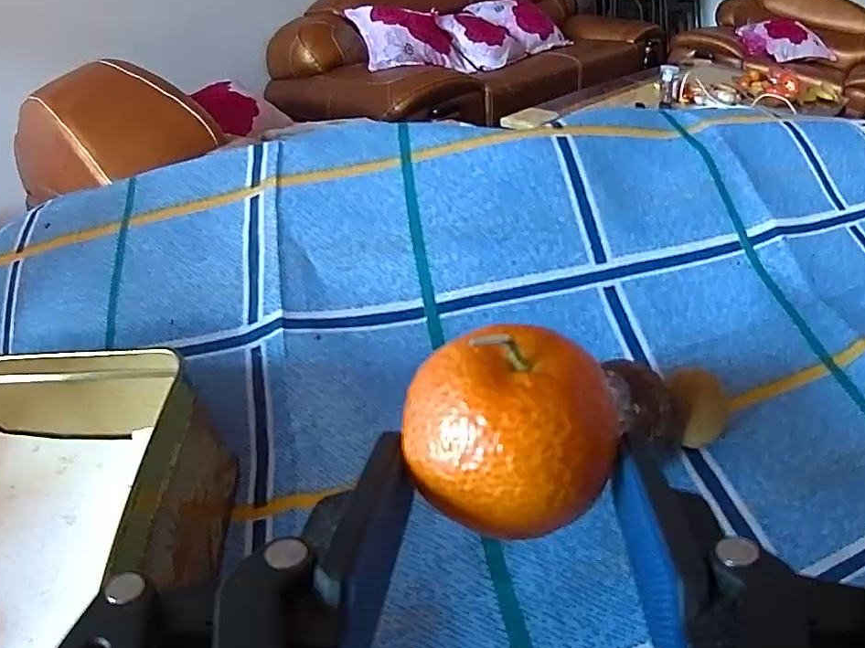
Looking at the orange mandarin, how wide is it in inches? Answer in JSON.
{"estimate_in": 1.7}
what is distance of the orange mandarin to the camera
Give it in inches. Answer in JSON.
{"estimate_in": 3.8}
